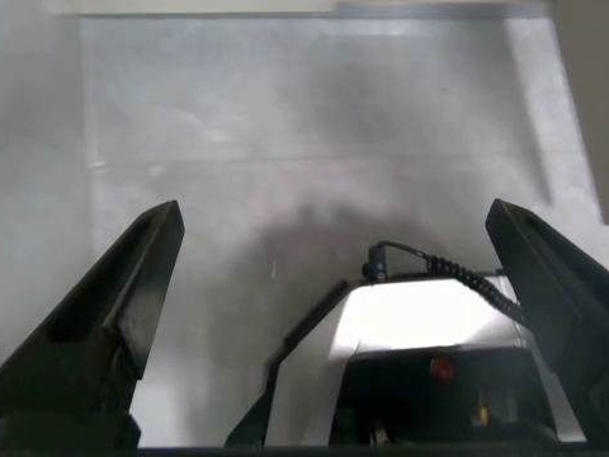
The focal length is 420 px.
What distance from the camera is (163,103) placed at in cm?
75.7

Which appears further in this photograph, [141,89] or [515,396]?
[141,89]

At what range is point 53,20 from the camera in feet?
2.317

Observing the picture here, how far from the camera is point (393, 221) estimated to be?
2.637 feet

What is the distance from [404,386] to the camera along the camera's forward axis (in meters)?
0.544

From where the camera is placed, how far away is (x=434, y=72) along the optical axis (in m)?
0.810

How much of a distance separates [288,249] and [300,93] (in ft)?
0.967

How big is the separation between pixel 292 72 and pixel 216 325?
49.5 cm

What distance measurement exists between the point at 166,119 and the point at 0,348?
0.454 meters

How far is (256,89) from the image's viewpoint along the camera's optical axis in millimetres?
773

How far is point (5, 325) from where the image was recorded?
633 millimetres

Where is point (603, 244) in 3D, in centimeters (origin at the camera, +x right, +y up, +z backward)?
(62.4, -3.3, -85.1)

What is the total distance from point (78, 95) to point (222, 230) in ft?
1.158

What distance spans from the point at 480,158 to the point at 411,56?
242mm

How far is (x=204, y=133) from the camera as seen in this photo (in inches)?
30.10

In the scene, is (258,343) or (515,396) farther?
(258,343)

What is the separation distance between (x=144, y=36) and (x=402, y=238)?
60.9 cm

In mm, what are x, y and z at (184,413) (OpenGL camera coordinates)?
(-225, -346, -769)

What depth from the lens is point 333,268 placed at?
2.585 feet

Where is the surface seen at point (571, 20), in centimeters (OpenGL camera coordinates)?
(38.4, 29.9, -59.0)

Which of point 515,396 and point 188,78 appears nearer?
point 515,396
